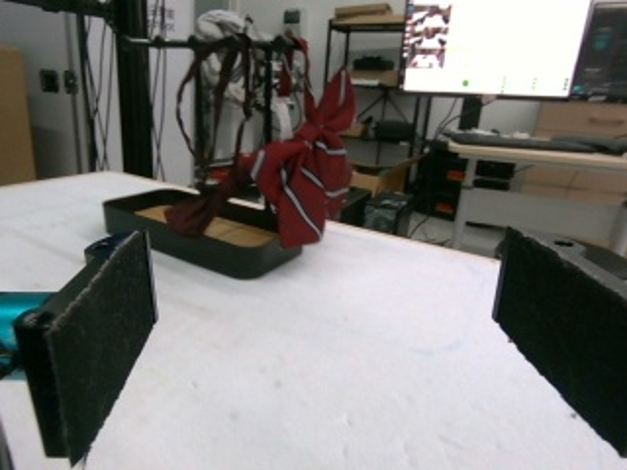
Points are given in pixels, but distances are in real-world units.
[request] How far is it from the point at (498, 47) over to the point at (38, 284)?
[reply] 1.70 m
[request] is the camera less than 2.6 m away from the point at (134, 59)
[reply] yes
[request] Distance between the point at (134, 59) and the point at (365, 226) please
[reply] 1.09 m
[request] Distance of the point at (44, 112) from the lens?
[reply] 2.08 m
[request] in the picture how much farther away the point at (365, 226) is than the point at (416, 353)
[reply] 1.59 m
[request] distance between the point at (416, 353) and the point at (347, 169)?
[reply] 0.19 m
[request] Camera-to-point at (347, 169) range?
[reply] 0.40 m
